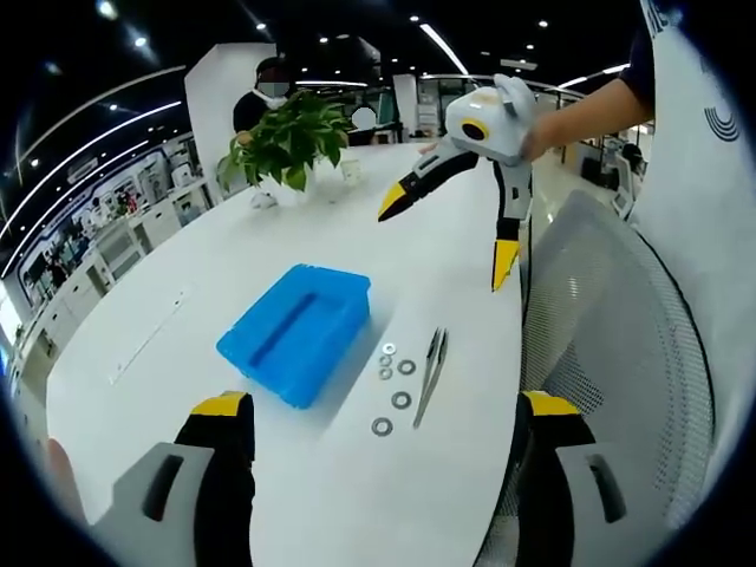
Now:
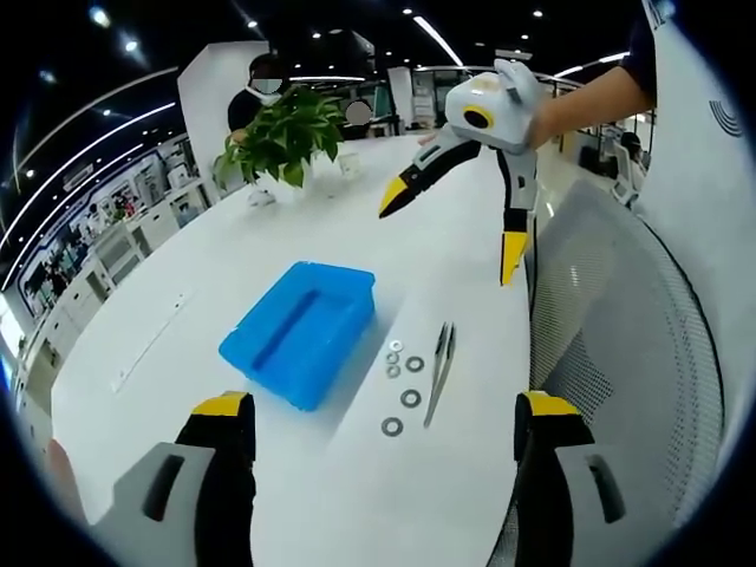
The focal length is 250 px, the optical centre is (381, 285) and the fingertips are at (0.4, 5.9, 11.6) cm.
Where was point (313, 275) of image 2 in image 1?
[312, 278]
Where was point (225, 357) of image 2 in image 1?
[222, 354]
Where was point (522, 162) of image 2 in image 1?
[517, 174]
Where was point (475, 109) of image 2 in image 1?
[472, 122]
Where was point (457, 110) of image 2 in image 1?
[456, 122]
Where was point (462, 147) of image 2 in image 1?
[460, 157]
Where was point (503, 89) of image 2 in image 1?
[500, 103]
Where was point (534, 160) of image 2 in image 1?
[529, 171]
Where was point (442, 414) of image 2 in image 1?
[431, 416]
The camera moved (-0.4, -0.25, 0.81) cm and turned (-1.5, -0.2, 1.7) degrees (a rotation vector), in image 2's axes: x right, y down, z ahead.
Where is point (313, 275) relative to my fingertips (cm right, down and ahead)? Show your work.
Same point in image 1: (312, 278)
Lens distortion: small
Without the rotation = (312, 278) rotated by (1.5, 0.2, -1.7) degrees = (313, 273)
Parallax in y = 273 − 275 = -2 px, too small to triangulate
Estimated depth ≈ 33.3 cm
Right of the camera ≈ -9.3 cm
Down from the camera ≈ -1.3 cm
From the fingertips = (right, down, depth) − fingertips = (-9.3, -1.3, 33.3) − (0.4, 5.9, 11.6) = (-9.7, -7.2, 21.7) cm
Is that point where the fingertips would close? no
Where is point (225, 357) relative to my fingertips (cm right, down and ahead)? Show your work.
Same point in image 1: (222, 354)
Lens distortion: too large to triangulate
Estimated depth ≈ 21.4 cm
Right of the camera ≈ -16.3 cm
Down from the camera ≈ 7.5 cm
From the fingertips = (right, down, depth) − fingertips = (-16.3, 7.5, 21.4) − (0.4, 5.9, 11.6) = (-16.7, 1.6, 9.8) cm
Is that point where the fingertips would close? no
